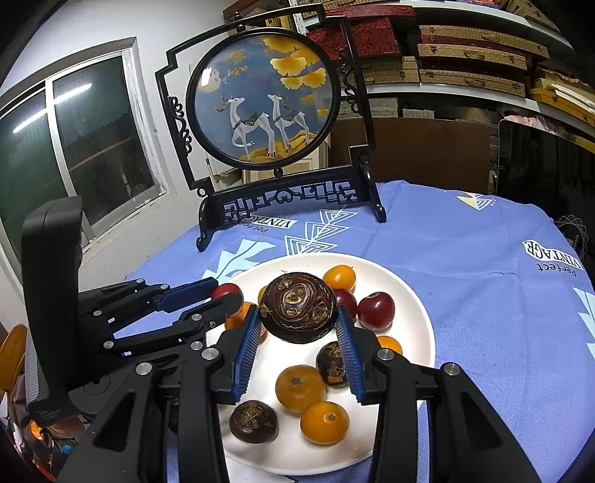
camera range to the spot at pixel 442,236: 32.9 centimetres
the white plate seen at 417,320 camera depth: 19.4 centimetres
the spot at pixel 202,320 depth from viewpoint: 13.1 centimetres
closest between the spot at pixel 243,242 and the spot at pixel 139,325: the spot at pixel 139,325
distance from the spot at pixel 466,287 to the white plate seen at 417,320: 10.8 centimetres
